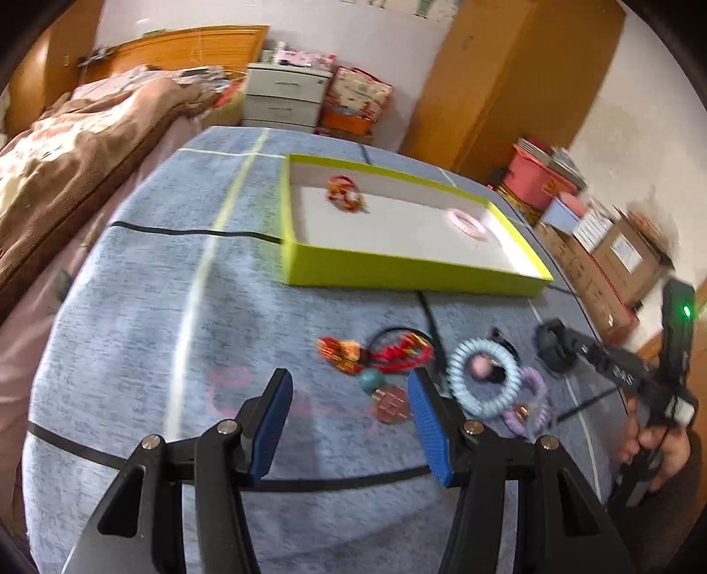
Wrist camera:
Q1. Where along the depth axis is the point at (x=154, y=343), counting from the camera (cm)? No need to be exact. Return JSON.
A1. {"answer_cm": 12}

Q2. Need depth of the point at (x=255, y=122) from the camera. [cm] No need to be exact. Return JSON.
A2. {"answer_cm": 106}

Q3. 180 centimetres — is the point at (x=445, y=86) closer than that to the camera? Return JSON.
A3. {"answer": true}

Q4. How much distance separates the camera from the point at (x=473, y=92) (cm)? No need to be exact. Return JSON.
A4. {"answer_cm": 83}

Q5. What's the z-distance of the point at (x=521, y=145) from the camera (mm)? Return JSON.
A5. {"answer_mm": 855}

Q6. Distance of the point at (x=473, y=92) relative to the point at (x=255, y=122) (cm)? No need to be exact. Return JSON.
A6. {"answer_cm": 103}

